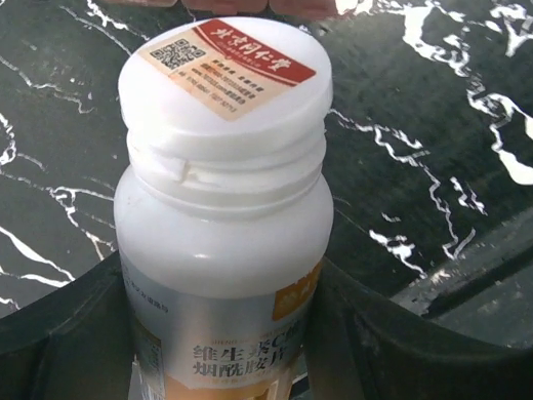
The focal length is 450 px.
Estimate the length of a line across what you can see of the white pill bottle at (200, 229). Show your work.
Physical size ≈ 4.6 cm
Edge pixels: (116, 229), (331, 229)
Size in the image = 331 − 116 = 215 px
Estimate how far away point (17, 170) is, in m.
0.210
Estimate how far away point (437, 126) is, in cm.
18.4
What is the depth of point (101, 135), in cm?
19.6
